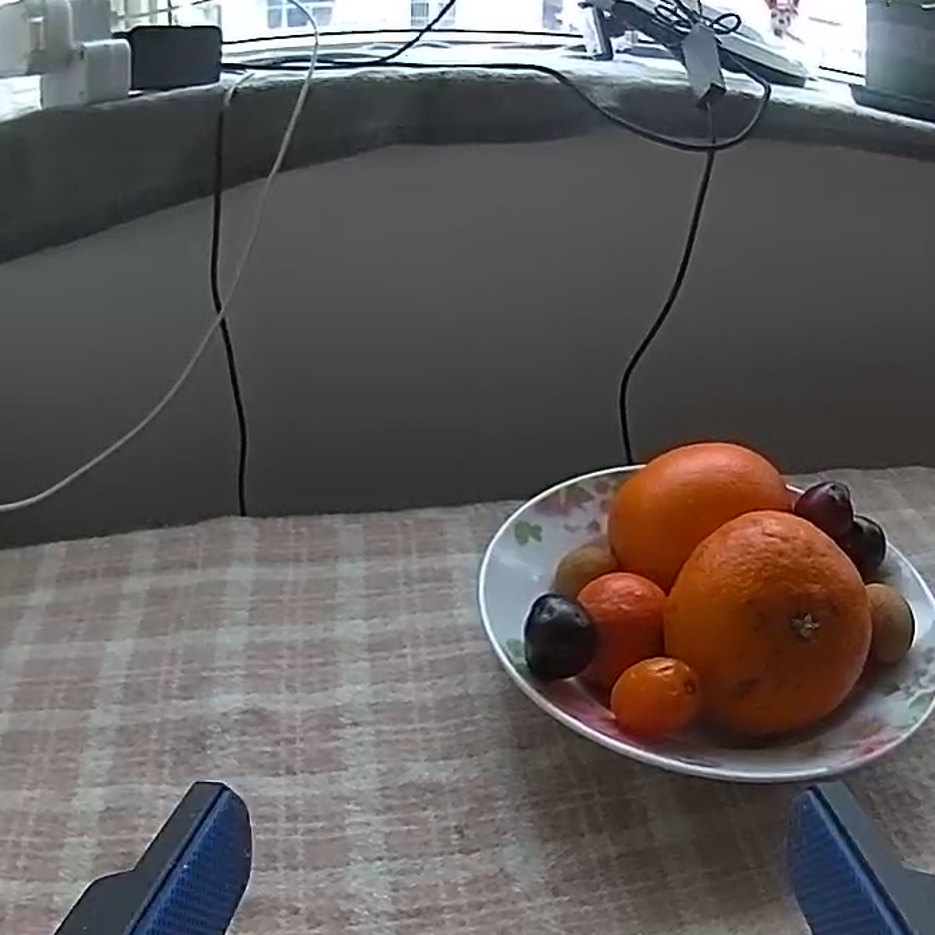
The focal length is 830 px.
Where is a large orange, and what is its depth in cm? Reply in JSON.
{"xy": [770, 609], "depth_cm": 24.3}
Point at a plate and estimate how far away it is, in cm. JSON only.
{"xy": [888, 700], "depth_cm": 26.8}
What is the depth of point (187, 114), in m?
0.37
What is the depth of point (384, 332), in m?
0.46
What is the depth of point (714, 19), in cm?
49.7
